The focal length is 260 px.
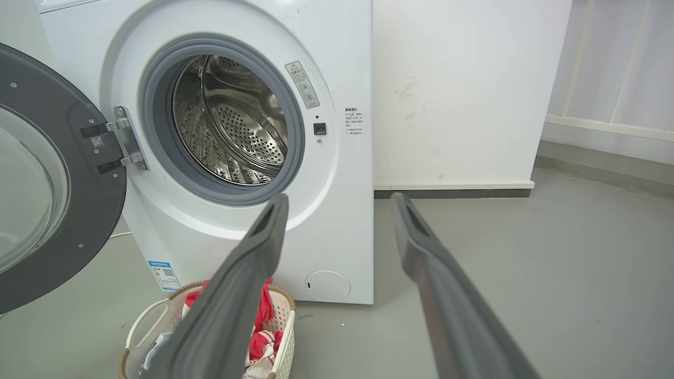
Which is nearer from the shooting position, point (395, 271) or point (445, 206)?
point (395, 271)

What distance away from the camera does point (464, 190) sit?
112.3 cm

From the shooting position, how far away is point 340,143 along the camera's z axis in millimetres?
474

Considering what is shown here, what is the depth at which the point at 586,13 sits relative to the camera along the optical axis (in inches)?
42.06

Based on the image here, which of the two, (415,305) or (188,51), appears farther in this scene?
(415,305)

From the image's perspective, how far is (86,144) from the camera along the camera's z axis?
47.5 centimetres

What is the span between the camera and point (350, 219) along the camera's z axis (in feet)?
1.797

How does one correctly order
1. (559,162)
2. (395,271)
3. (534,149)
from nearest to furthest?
(395,271) → (534,149) → (559,162)

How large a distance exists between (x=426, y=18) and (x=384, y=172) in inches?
23.22

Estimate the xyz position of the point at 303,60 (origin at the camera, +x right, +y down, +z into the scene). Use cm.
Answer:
(-5.2, -21.1, 43.5)

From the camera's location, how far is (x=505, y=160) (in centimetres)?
104.7

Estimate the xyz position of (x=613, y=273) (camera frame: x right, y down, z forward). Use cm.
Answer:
(80.8, 25.4, 70.2)

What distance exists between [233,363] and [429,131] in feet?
3.576

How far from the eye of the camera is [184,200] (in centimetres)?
60.6

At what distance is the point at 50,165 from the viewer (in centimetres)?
43.4

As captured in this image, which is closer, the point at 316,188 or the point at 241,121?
the point at 316,188

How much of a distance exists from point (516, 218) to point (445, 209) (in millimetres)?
260

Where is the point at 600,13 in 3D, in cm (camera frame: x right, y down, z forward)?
(117.6, -76.2, 106.1)

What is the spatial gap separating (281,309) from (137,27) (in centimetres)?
62.4

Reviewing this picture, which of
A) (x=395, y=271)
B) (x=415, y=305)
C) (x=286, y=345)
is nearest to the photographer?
(x=286, y=345)

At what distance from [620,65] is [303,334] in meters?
1.777

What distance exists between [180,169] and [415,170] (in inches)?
34.69

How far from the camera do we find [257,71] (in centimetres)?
45.1
